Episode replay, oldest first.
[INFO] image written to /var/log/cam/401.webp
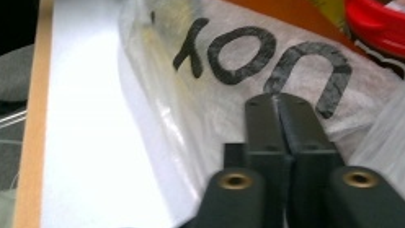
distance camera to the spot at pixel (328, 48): 11.3 cm
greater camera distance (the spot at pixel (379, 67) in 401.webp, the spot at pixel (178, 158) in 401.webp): The spot at pixel (178, 158) in 401.webp
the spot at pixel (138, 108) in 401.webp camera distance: 21.5 cm
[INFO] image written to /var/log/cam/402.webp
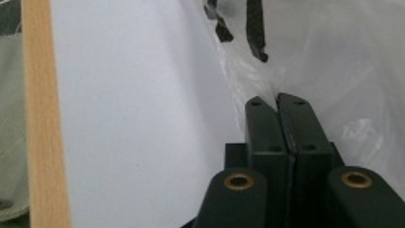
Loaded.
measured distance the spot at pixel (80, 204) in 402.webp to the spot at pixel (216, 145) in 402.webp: 5.0 cm
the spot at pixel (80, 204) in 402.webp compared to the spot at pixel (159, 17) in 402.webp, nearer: The spot at pixel (80, 204) in 402.webp
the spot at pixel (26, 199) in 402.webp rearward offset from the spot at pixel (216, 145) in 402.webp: 5.2 cm
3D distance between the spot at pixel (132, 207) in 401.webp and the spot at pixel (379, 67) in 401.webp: 12.6 cm
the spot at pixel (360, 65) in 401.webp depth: 10.6 cm
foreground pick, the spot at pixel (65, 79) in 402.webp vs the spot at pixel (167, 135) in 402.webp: The spot at pixel (167, 135) in 402.webp
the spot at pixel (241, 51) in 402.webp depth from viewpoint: 12.4 cm
